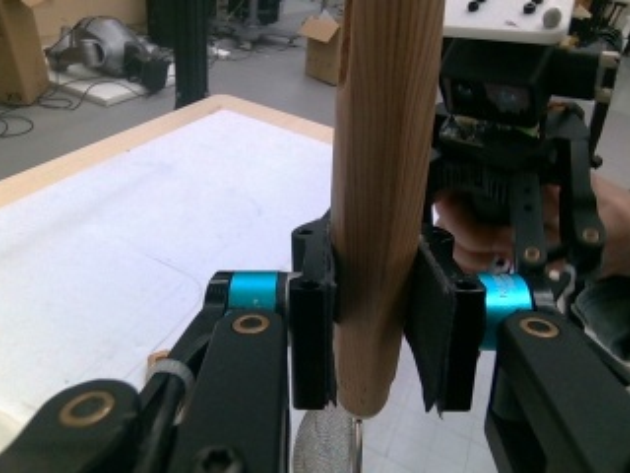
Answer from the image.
> Let me know the depth of the wooden handle seen at <386, 186>. I need it in centimetres. No need to be exact. Don't use digits.
Eight centimetres
> From the camera, how far is the surface at <623, 158>? I need it in centimetres. No need to be exact. Don't use digits.
Two hundred sixty-three centimetres
> What's the distance to the surface at <534, 38> from the camera position? I need it in centimetres. No need to be exact. Don't use digits.
Fourteen centimetres
